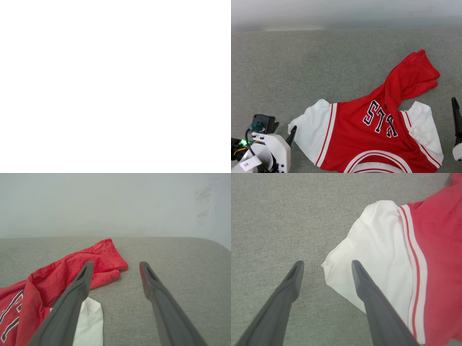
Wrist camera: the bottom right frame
Straight-line distance, the white sleeve at (x=372, y=252) to the surface at (x=330, y=250): 5 cm.
The photo places the white sleeve at (x=372, y=252) at a depth of 15 cm.
In camera coordinates, the surface at (x=344, y=200) has a depth of 18 cm.
Of the surface at (x=404, y=281) and the surface at (x=363, y=294), the one with the larger depth is the surface at (x=404, y=281).
The distance from the surface at (x=411, y=206) to the surface at (x=363, y=294) is 14 cm.
